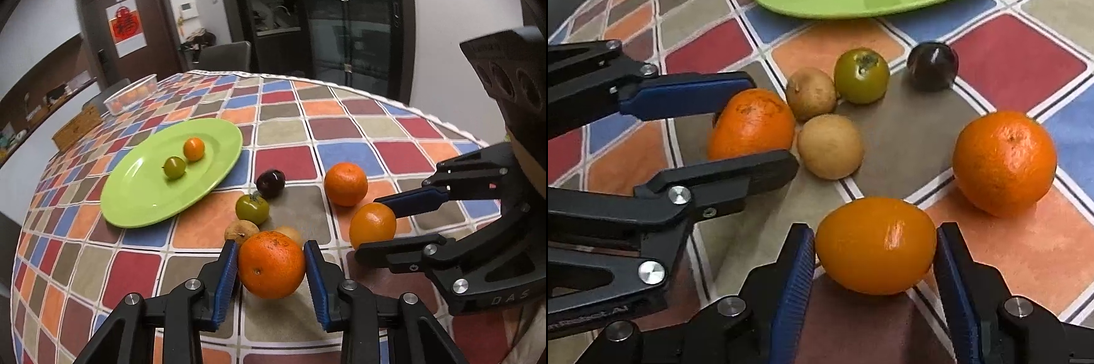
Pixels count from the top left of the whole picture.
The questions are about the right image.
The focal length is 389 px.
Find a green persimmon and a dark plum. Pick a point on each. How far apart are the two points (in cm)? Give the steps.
Green persimmon: at (862, 74), depth: about 18.4 cm
Dark plum: at (932, 66), depth: about 18.1 cm
Difference in the image plane: about 3.4 cm
Depth difference = 18.4 - 18.1 = 0.3 cm
Total distance = sqrt(difference in the image plane^2 + depth difference^2) = sqrt(3.4^2 + 0.3^2) = 3.4 cm
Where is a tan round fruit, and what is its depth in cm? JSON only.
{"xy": [832, 147], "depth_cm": 15.7}
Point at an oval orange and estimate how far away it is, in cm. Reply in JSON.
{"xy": [876, 246], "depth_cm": 10.4}
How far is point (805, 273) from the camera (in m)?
0.10
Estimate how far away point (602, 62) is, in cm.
13.4
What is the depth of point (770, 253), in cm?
15.3
